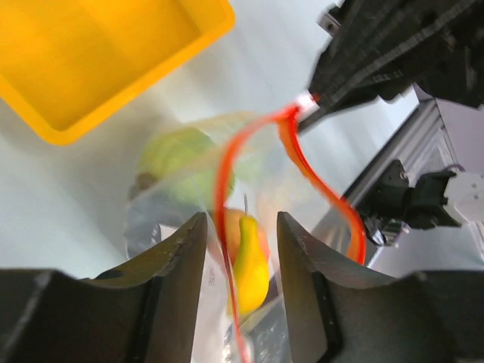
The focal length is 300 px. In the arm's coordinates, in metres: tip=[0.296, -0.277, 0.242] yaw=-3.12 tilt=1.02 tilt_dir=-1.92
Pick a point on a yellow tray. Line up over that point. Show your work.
Yellow tray: at (114, 45)
Going straight down, the gripper lands at: (142, 200)
Gap right in the picture ≈ -0.032 m
Gap up in the picture ≈ 0.175 m
Picture right, in the arm's axes = (cos(yaw), sin(yaw)) = (cos(-3.12), sin(-3.12)) = (-1.000, -0.022)
Picture up, in the arm's axes = (-sin(yaw), cos(yaw)) = (0.022, -1.000)
Move = gap right × picture right + gap up × picture up = -0.032 × (-1.000, -0.022) + 0.175 × (0.022, -1.000) = (0.036, -0.174) m
Target = tip + move = (0.296, -0.277) + (0.036, -0.174) = (0.332, -0.451) m
Distance to move = √(0.036² + (-0.174)²) = 0.178 m
Lined up to begin with (within 0.02 m)? 0.178 ≥ 0.02, so no
